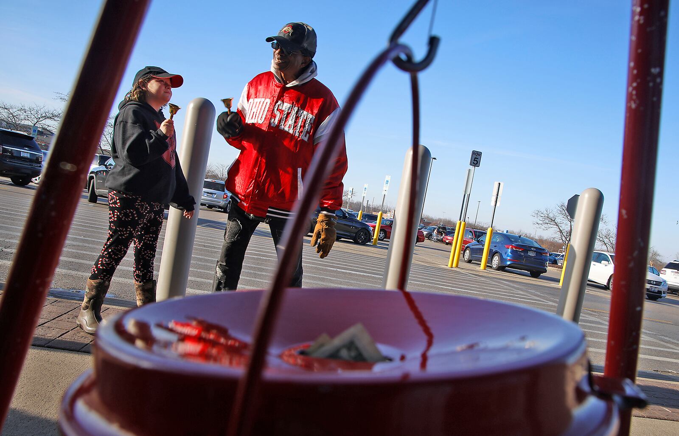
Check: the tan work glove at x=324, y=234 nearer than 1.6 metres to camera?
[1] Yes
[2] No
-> 2
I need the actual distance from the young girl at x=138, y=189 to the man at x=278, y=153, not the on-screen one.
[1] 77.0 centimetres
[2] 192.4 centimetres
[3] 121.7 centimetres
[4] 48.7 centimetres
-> 1
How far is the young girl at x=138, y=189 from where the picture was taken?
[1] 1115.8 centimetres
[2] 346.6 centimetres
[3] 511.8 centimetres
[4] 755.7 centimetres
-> 2
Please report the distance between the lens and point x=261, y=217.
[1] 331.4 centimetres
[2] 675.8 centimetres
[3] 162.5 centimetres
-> 1
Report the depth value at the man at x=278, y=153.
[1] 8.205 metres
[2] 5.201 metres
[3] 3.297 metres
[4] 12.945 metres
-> 3
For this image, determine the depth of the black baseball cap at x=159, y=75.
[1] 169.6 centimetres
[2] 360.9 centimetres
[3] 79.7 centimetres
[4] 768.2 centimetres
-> 2
